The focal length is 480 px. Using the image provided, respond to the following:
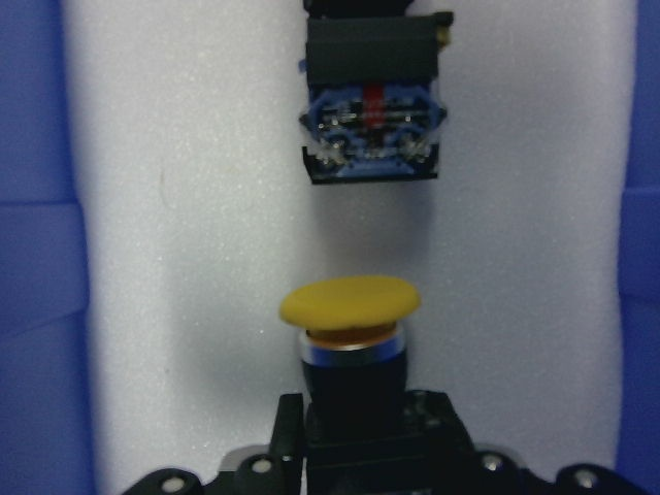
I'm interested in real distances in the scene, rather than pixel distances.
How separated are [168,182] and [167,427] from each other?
79mm

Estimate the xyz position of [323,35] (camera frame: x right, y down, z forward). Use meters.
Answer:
(-0.002, -0.052, 0.115)

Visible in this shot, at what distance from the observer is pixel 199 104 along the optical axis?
0.476 ft

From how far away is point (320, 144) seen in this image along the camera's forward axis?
0.120 meters

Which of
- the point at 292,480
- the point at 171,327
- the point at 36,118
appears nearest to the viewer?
the point at 292,480

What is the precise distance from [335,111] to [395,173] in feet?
0.070

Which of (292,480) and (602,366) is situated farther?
(602,366)

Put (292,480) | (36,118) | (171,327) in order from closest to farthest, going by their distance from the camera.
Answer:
(292,480) → (36,118) → (171,327)

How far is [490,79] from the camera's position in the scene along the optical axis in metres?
0.145

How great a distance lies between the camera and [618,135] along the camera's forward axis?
5.78 inches

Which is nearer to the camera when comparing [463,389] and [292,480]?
[292,480]

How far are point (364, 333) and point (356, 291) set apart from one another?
16mm

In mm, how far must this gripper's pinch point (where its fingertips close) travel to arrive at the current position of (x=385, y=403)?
38

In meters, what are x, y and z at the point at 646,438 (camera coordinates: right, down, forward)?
(0.094, 0.057, 0.143)

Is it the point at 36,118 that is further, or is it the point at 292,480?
the point at 36,118

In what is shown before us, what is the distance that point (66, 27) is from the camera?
0.466ft

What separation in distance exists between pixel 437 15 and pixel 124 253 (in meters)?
0.112

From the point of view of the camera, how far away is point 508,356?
0.154 m

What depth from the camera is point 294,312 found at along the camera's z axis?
13.3cm

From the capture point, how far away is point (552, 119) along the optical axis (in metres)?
0.146

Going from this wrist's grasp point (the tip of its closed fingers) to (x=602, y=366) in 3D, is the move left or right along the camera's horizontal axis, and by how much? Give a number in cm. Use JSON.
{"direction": "right", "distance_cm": 7.5}

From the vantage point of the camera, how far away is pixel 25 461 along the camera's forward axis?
0.122m

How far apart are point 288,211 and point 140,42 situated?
67mm

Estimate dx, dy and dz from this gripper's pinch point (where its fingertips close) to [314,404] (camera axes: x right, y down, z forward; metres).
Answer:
(-0.018, -0.015, -0.028)

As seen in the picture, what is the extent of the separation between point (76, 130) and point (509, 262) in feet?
0.458

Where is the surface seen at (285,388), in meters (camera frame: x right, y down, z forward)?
(-0.015, 0.045, 0.155)
